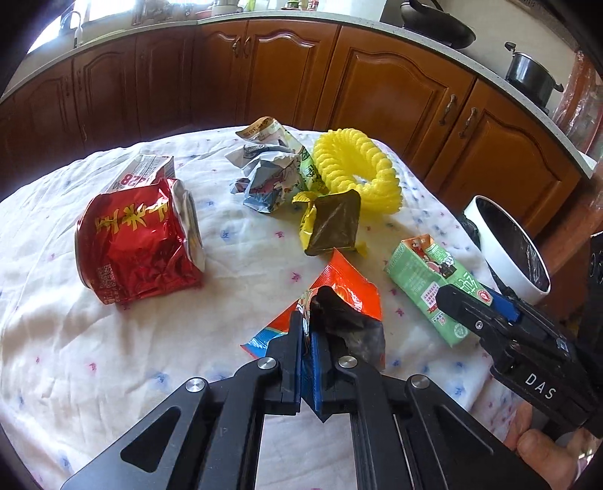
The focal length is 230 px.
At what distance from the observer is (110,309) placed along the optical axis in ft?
0.412

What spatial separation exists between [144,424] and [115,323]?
116mm

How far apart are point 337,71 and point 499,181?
61.5 centimetres

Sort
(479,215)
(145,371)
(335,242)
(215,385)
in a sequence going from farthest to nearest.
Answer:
(479,215) > (335,242) > (145,371) > (215,385)

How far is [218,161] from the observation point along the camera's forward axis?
0.253 metres

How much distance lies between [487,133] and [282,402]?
28.20 inches

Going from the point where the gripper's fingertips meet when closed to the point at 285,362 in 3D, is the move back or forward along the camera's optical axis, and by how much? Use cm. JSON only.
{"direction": "back", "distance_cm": 5.0}

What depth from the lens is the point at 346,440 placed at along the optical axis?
0.110m

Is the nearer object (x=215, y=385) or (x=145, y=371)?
(x=215, y=385)

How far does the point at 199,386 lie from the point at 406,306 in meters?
0.165

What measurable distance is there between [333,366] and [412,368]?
102 millimetres

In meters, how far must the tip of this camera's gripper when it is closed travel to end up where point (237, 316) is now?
0.048

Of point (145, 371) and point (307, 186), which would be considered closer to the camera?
point (145, 371)

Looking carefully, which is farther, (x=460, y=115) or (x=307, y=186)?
(x=460, y=115)

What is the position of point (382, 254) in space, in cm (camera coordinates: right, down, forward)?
(7.3, 0.0, 21.2)

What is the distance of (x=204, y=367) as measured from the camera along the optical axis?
124 millimetres

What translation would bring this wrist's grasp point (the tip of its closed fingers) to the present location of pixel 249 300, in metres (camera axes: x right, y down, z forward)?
(-0.037, -0.004, 0.028)

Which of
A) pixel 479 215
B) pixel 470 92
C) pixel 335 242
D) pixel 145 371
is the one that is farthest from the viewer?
pixel 470 92

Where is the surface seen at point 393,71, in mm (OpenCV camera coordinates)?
(271, -556, 517)

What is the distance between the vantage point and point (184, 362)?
4.80 inches

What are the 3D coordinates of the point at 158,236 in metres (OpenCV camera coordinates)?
(-0.098, -0.012, 0.137)

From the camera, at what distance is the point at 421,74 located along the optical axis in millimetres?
472

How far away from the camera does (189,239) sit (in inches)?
5.13

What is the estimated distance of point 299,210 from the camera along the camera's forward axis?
0.737 ft

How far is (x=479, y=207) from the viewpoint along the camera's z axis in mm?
310

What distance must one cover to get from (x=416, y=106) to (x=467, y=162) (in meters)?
0.222

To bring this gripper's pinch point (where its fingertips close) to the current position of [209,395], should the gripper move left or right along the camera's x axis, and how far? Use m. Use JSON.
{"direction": "left", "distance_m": 0.031}
